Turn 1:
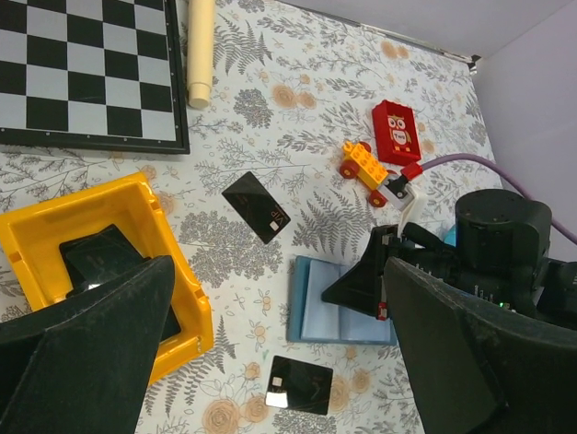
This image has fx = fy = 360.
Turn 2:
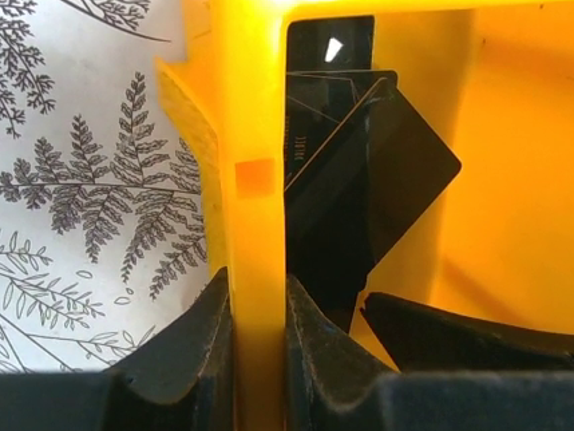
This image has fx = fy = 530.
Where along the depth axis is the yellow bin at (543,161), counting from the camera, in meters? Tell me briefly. That's 0.166 m.
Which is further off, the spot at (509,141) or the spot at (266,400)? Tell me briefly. Farther: the spot at (509,141)
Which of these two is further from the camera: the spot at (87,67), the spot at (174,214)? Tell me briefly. The spot at (174,214) sits farther back.
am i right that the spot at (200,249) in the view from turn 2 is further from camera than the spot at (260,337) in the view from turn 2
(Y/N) Y
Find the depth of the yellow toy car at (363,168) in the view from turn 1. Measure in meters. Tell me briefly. I'd estimate 0.534 m.
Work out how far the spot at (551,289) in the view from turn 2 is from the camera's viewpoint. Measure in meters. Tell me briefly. That's 0.172 m.
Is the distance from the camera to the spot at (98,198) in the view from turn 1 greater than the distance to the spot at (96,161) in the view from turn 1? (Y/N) N
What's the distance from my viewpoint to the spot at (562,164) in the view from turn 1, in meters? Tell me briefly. About 0.706 m.
